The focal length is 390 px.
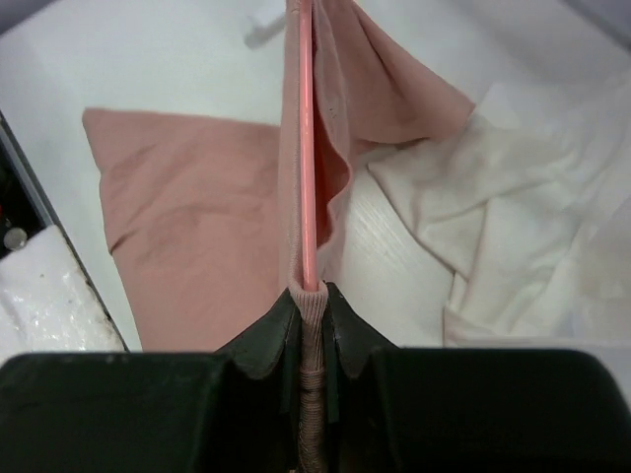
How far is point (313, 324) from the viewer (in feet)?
0.36

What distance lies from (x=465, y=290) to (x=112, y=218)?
0.43m

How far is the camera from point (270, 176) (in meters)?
0.48

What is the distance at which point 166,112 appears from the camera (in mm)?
525

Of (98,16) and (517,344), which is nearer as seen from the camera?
(517,344)

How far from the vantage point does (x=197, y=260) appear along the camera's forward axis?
0.46 metres

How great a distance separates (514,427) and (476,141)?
447 millimetres

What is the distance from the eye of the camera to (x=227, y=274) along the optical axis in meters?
0.45

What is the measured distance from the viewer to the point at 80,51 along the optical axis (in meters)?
0.58

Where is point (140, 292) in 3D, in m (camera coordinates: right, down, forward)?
(-0.203, 0.068, 0.458)

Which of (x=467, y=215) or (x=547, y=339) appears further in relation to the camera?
(x=467, y=215)

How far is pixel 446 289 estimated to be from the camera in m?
0.42

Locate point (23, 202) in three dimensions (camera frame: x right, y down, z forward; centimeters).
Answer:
(-38.1, -4.3, 50.7)

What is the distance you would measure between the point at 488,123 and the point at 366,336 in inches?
17.39

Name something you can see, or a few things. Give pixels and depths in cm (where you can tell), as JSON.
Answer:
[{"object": "t-shirt", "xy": [197, 217], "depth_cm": 47.7}, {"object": "hanger bar", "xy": [307, 147]}, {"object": "white shirt", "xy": [532, 217], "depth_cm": 41.2}]

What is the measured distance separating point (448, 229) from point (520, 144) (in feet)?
0.39

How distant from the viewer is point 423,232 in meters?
0.43

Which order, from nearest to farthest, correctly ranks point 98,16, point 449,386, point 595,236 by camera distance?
point 449,386
point 595,236
point 98,16
